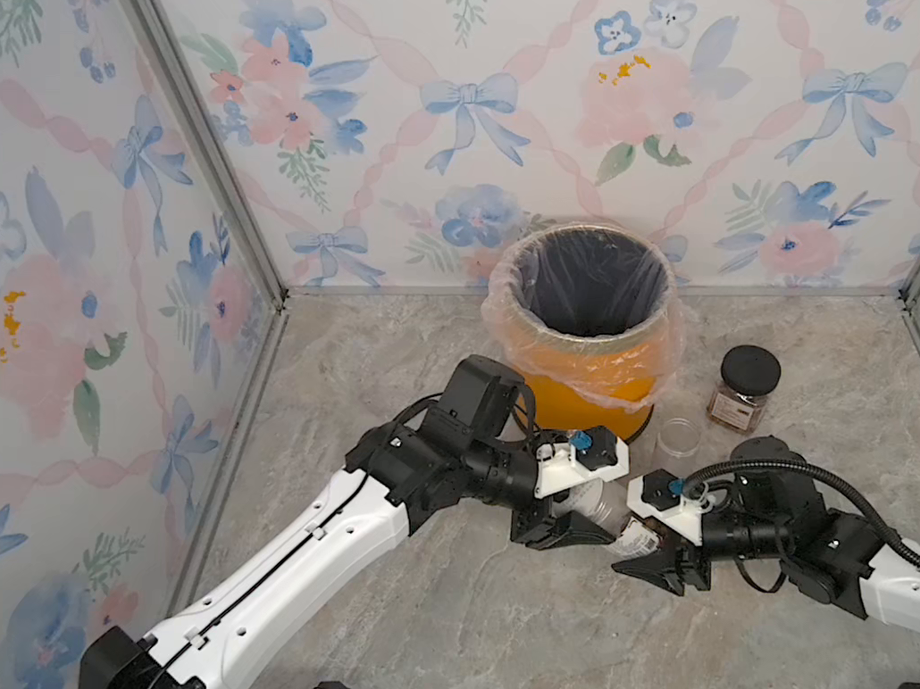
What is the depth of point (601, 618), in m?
0.87
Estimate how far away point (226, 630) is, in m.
0.43
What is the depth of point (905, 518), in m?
0.96
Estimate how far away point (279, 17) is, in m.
0.89
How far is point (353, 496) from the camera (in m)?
0.51
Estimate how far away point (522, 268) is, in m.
0.91
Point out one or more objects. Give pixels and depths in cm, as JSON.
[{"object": "labelled flower tea jar", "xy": [750, 369], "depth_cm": 99.2}, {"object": "clear plastic bin liner", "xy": [563, 302], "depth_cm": 102.9}]
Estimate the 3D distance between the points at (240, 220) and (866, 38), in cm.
99.0
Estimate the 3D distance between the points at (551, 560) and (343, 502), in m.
0.47
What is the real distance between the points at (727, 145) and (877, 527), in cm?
69.0
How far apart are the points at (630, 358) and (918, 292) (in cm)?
71.9
